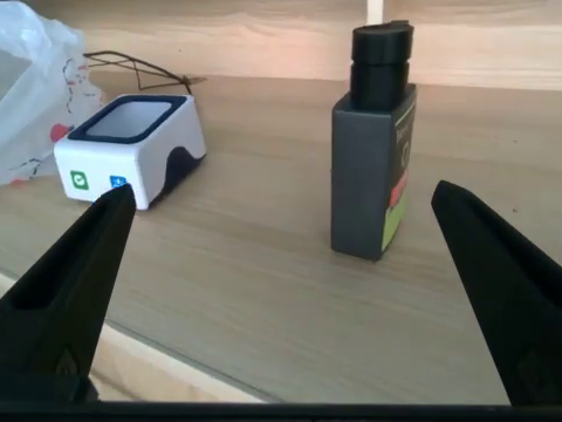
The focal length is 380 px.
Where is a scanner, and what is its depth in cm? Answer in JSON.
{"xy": [129, 147], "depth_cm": 29.6}
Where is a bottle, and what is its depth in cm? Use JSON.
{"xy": [374, 148], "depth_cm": 20.1}
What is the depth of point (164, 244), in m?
0.28
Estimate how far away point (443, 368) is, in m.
0.17
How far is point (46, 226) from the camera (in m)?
0.31
